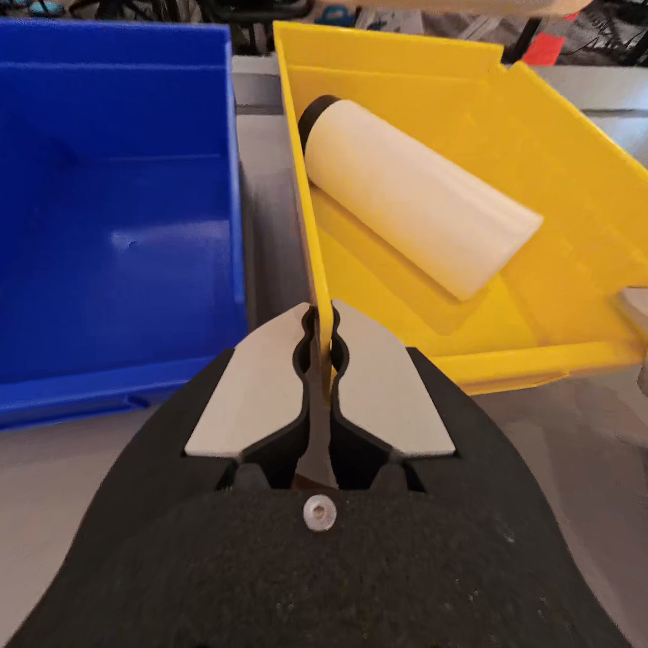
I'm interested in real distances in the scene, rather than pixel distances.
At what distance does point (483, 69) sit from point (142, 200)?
0.344 metres

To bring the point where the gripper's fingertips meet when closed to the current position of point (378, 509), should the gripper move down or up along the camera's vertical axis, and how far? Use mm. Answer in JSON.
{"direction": "down", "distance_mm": 44}

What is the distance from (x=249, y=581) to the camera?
0.041 m

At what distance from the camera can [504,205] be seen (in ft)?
0.579

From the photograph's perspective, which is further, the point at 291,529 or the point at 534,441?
the point at 534,441

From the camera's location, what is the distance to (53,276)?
0.220 m

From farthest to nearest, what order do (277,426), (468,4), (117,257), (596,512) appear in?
1. (468,4)
2. (117,257)
3. (596,512)
4. (277,426)

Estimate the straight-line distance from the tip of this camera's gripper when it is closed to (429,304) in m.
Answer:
0.118

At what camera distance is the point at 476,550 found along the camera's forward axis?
44mm

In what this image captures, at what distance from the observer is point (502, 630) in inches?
1.46

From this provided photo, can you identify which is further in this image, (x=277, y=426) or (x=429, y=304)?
(x=429, y=304)

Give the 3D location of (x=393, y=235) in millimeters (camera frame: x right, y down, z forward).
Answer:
(55, -70, 216)

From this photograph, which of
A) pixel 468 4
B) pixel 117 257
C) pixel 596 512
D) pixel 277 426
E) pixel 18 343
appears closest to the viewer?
pixel 277 426

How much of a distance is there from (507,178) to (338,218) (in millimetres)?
151

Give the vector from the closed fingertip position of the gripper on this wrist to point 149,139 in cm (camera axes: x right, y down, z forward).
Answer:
(-18.1, -18.3, 14.1)

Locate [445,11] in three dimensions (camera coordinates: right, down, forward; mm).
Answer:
(121, -311, 270)

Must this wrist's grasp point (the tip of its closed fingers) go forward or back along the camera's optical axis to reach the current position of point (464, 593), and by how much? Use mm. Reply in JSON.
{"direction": "back", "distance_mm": 103}

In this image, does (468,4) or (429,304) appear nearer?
(429,304)

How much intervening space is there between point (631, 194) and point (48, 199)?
0.460 m

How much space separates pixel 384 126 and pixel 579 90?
0.516 m

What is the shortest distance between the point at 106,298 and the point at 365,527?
250mm

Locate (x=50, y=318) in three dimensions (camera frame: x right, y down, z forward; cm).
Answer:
(-20.4, -0.4, 20.3)

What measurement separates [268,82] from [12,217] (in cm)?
36.6

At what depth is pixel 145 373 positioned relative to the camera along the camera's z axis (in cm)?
14.0

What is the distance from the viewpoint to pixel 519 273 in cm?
23.1

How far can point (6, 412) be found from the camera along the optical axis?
0.420 ft

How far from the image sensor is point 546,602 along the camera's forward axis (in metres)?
0.040
